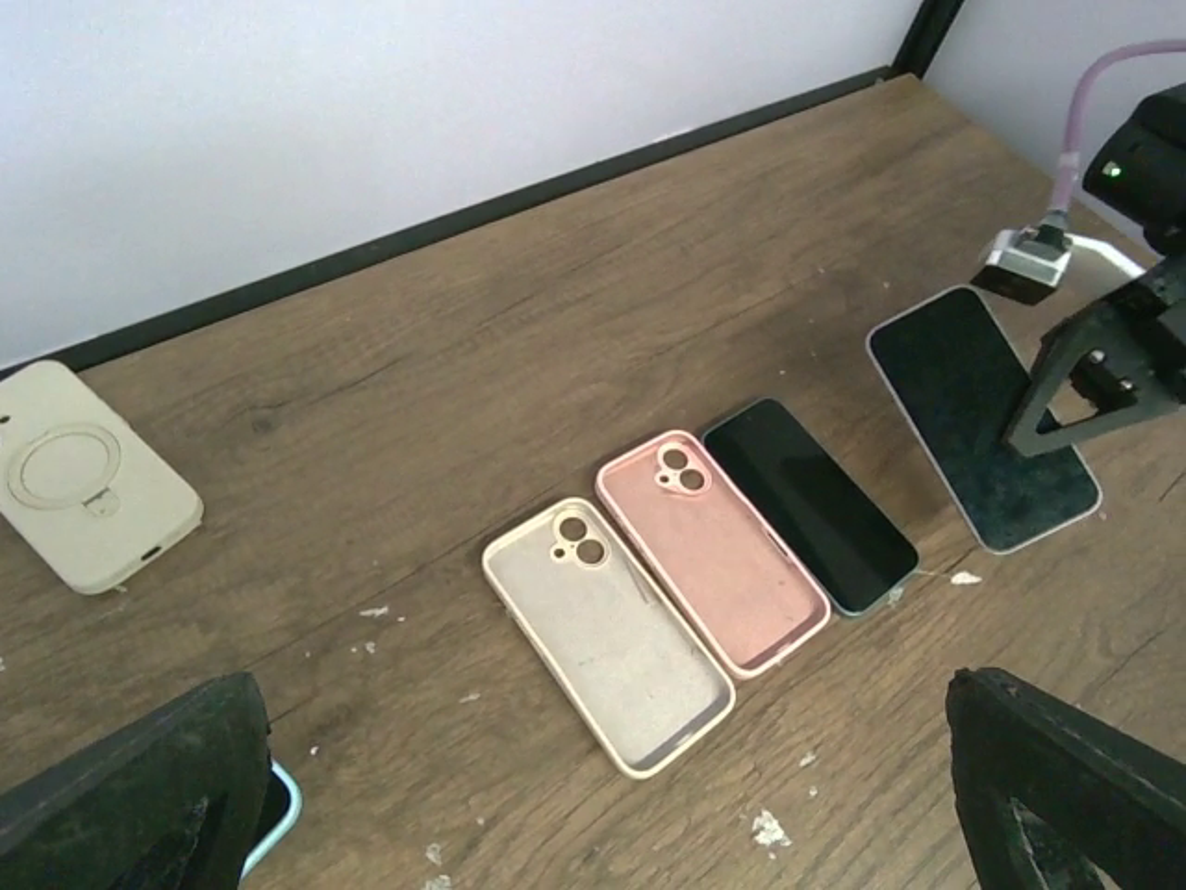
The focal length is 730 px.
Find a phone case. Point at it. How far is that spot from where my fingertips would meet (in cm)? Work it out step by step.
Where the fingertips would meet: at (605, 716), depth ≈ 9.5 cm
Phone case: at (619, 649), depth ≈ 39.9 cm
Ahead = object depth - fingertip depth = 39.9 - 9.5 = 30.4 cm
Right of the fingertips ≈ 1.0 cm
Down from the fingertips ≈ 7.4 cm
Total distance = √(ahead² + right² + down²) = √(30.4² + 1.0² + 7.4²) = 31.3 cm
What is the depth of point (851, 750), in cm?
39.1
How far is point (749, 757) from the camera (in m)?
0.382
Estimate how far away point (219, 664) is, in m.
0.372
